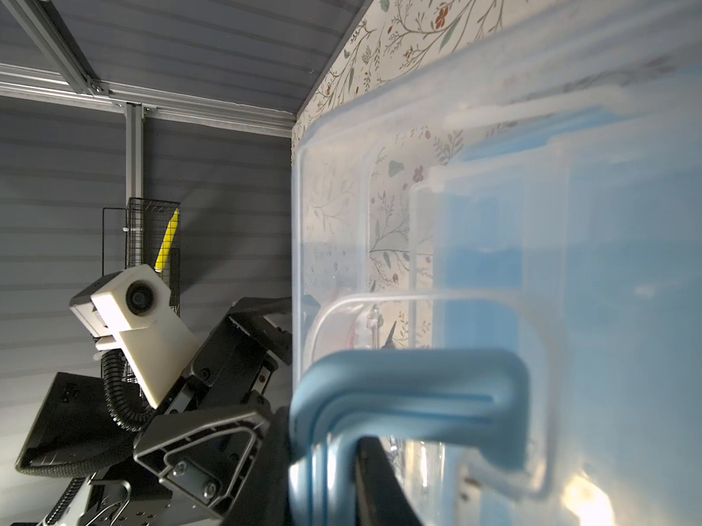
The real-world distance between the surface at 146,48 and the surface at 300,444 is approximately 0.69 m.
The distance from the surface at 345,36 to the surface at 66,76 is 0.54 m.
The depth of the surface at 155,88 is 0.62 m.
